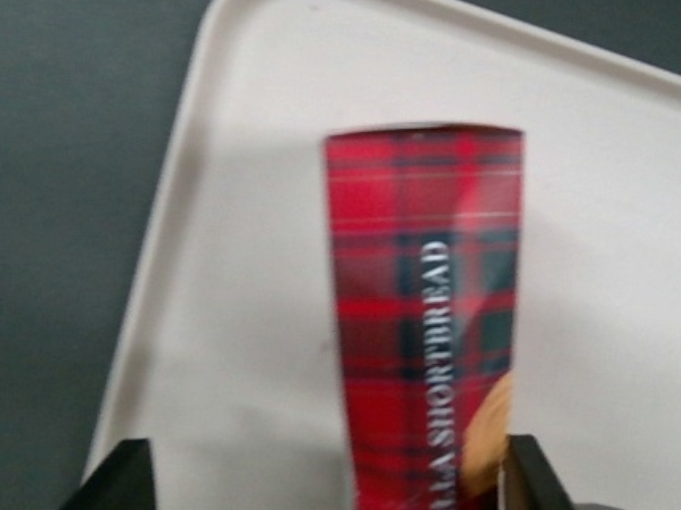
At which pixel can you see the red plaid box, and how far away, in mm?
[427, 332], 126 mm

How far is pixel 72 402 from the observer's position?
0.752ft

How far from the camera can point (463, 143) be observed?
0.397ft

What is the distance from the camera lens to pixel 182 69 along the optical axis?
216 millimetres

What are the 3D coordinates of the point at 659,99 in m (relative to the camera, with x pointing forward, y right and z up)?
(0.222, 0.119, 0.058)

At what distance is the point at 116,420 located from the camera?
22.4 cm

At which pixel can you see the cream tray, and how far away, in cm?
(653, 253), 22.9 cm

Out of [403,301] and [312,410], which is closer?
[403,301]

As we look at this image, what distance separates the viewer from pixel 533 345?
0.232 m

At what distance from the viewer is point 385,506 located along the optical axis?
0.445 feet

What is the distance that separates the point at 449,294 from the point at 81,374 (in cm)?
15.9

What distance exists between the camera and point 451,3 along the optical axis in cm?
21.0

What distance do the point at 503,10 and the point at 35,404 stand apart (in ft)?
0.725

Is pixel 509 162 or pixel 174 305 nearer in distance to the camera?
pixel 509 162

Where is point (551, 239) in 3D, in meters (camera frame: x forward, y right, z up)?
(0.227, 0.079, 0.006)

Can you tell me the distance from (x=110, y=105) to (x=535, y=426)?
19.6cm

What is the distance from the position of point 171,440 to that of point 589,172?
0.603 feet

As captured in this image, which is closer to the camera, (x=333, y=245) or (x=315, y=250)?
(x=333, y=245)

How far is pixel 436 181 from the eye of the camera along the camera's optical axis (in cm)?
12.1
